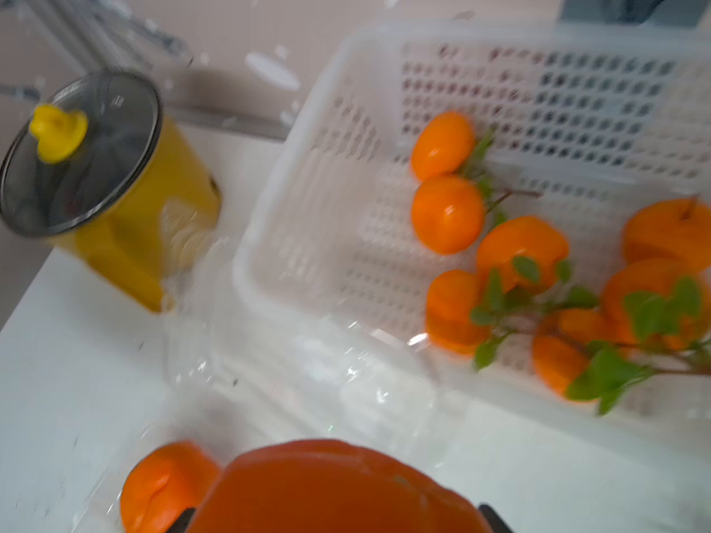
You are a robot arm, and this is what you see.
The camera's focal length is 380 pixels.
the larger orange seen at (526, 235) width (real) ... 52 mm
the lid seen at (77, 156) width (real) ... 94 mm
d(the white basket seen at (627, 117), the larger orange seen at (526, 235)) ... 131 mm
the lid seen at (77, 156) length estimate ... 169 mm
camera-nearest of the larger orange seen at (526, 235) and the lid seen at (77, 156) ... the larger orange
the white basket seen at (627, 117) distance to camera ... 291 mm
